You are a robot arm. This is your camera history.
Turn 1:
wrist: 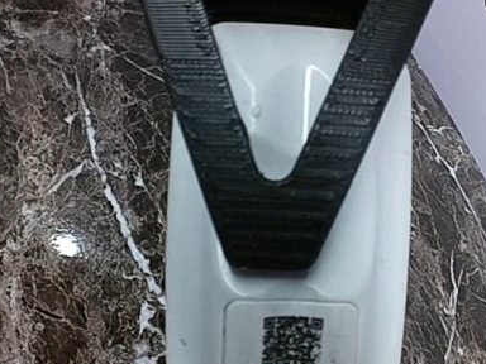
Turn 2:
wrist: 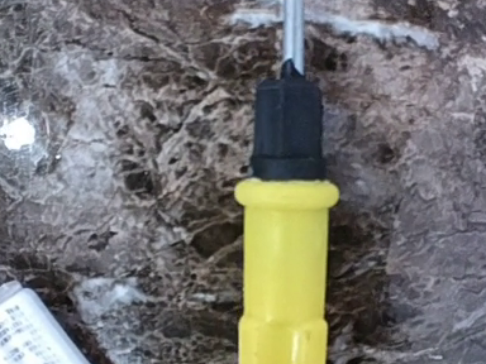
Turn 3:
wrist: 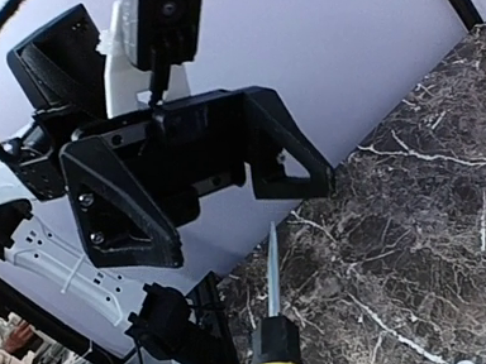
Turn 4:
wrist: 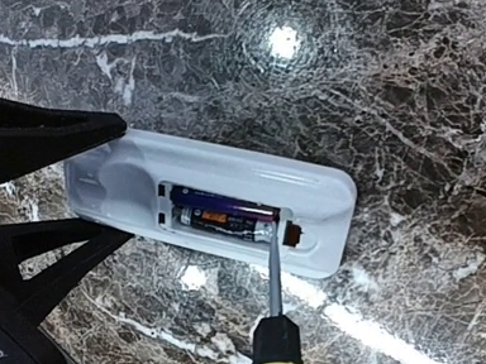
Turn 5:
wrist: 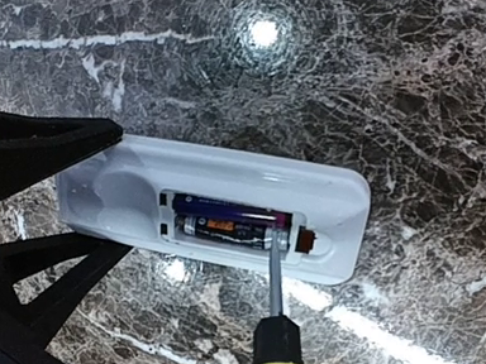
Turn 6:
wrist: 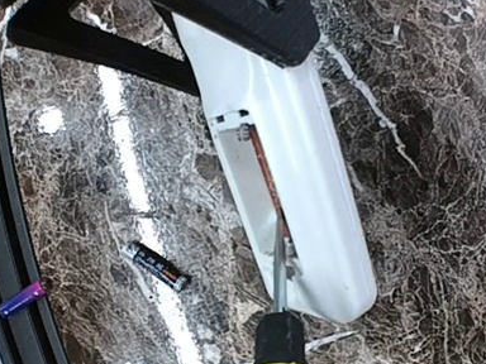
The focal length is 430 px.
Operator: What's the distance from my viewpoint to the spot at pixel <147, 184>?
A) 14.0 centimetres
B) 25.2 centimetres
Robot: B)
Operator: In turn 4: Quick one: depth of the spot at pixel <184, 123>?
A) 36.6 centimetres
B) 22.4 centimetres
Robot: B)
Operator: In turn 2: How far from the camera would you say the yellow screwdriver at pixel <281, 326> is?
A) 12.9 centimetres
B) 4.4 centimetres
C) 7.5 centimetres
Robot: C)
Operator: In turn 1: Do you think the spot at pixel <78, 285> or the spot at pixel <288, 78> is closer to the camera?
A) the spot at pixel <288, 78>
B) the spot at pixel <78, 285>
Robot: A)
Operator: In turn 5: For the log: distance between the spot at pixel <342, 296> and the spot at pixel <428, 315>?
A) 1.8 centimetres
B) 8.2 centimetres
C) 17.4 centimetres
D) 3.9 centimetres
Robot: D)
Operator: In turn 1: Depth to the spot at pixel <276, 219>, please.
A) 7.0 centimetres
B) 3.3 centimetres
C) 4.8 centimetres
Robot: A)
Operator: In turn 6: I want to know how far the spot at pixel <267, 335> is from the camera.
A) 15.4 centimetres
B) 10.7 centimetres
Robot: B)
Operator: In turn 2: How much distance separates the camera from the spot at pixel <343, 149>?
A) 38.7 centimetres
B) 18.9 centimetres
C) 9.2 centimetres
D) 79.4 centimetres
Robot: C)
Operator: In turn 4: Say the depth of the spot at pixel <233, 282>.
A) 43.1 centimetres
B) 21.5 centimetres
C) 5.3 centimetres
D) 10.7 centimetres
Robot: B)
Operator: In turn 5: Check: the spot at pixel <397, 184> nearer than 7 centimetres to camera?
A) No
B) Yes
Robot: A)
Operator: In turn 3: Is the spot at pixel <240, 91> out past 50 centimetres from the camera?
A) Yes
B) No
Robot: B)
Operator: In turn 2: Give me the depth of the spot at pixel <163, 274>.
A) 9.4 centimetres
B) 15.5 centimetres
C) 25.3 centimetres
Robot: A)
